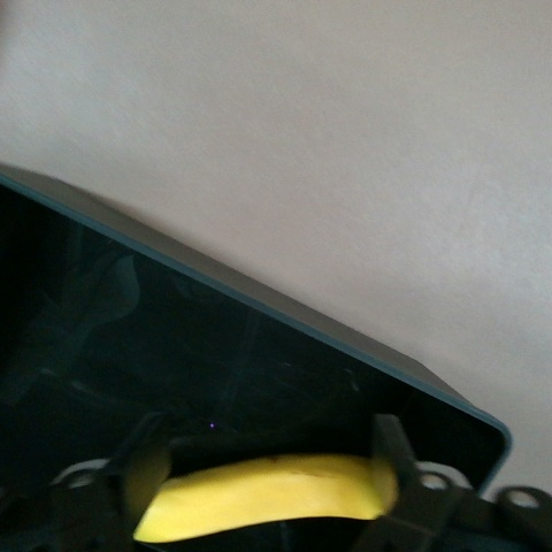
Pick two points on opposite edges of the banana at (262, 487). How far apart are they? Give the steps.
Actual size ≈ 3.9 cm
Edge pixels: (259, 459), (266, 521)
Size in pixels = √((266 - 259)² + (521 - 459)²) = 62 px
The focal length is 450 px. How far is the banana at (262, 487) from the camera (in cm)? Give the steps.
Depth = focal length × actual size / size in pixels = 450 × 3.9 / 62 = 28.3 cm
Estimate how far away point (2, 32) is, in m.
0.27
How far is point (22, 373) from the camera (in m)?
0.30
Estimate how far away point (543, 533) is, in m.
0.09
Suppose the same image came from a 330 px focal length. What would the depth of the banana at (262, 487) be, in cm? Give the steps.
Depth = focal length × actual size / size in pixels = 330 × 3.9 / 62 = 20.8 cm
